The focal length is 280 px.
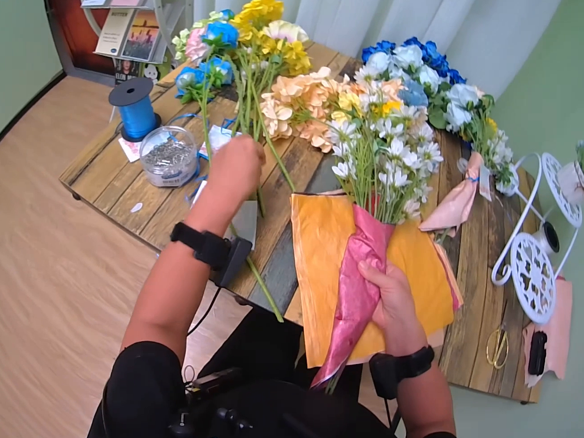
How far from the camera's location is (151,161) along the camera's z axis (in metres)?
0.418

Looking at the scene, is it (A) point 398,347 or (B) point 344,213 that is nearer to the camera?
(A) point 398,347

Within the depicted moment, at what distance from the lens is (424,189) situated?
0.523 meters

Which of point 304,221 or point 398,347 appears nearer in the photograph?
point 398,347

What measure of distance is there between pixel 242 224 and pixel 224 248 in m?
0.099

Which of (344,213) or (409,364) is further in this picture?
(344,213)

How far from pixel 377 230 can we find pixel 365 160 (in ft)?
0.409

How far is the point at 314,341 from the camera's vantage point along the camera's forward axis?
0.364 meters

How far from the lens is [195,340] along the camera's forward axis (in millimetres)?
955

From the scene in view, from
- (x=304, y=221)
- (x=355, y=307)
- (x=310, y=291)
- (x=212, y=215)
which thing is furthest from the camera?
(x=304, y=221)

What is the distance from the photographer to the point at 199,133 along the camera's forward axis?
498 mm

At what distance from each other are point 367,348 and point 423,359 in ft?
0.297

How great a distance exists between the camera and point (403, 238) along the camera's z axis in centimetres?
47.4

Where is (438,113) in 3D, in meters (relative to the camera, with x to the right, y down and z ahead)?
(0.410, -0.295, 0.649)

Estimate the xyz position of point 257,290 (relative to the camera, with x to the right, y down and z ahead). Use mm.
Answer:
(-48, 102, 381)

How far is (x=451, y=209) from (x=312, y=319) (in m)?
0.361

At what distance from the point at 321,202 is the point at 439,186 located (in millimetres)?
317

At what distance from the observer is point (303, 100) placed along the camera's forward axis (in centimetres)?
50.6

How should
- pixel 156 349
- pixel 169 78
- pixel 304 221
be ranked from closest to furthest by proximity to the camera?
pixel 156 349 < pixel 304 221 < pixel 169 78

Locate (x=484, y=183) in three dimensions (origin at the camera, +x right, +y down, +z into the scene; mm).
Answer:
(449, -84, 525)

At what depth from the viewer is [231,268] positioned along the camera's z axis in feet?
1.135

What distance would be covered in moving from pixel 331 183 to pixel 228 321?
2.692 feet

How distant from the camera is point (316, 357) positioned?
1.172 feet
